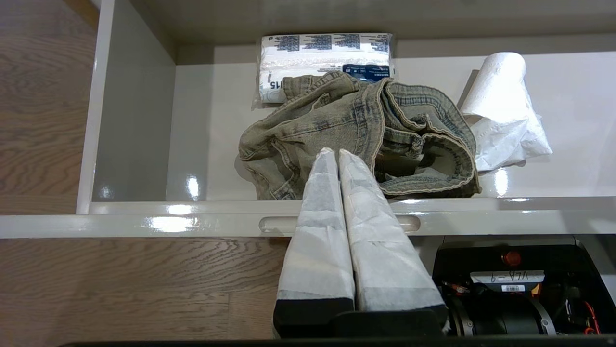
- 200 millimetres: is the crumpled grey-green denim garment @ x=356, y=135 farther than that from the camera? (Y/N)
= Y
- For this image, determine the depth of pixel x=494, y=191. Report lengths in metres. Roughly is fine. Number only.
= 0.43
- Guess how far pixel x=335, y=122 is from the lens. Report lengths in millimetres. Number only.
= 314
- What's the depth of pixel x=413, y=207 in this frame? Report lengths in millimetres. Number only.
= 252
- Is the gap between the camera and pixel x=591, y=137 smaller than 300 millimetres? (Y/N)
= N
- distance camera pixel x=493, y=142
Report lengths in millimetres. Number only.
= 408
